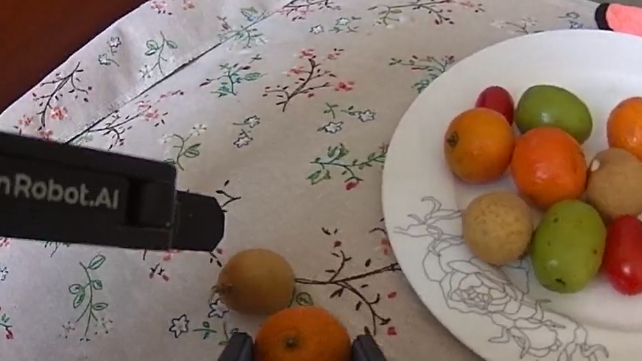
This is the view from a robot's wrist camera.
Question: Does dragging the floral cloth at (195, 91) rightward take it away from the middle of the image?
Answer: No

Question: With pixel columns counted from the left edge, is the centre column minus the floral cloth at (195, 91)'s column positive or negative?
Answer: Positive

